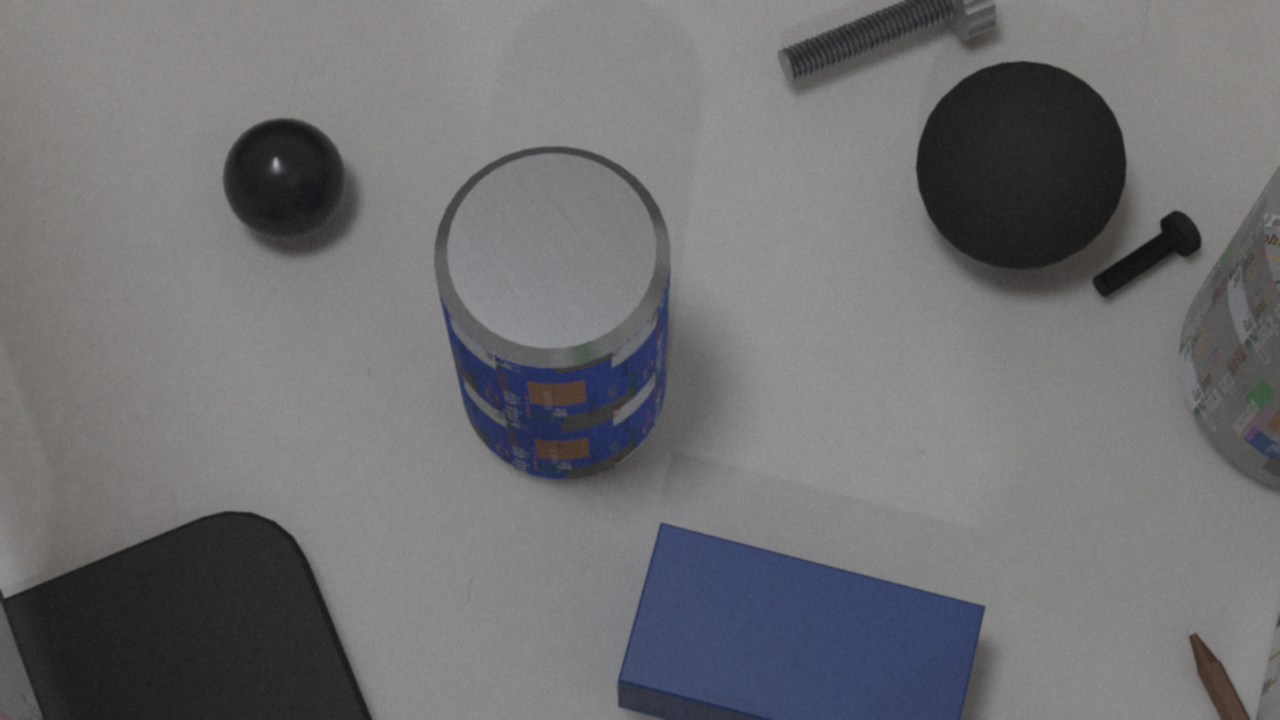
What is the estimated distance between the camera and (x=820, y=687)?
69.8cm

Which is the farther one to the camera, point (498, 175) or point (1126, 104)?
point (1126, 104)

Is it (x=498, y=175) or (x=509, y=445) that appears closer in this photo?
(x=498, y=175)

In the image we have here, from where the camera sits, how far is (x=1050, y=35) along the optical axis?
814 millimetres

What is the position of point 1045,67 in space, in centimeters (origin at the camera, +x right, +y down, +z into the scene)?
(12.8, -9.2, 74.8)

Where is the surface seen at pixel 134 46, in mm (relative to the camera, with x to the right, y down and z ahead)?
(-173, -107, 811)

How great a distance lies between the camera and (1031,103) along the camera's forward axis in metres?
0.733

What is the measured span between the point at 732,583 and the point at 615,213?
122 mm

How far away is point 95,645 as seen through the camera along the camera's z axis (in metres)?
0.735

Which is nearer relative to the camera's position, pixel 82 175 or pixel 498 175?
pixel 498 175

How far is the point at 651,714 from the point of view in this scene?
73.5 cm

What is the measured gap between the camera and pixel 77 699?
2.393ft

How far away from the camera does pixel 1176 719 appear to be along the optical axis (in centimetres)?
73.8

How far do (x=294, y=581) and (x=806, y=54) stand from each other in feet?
0.792

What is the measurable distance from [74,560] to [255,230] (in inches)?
4.73

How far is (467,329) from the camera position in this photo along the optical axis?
2.142ft

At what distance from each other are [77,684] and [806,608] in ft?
0.740

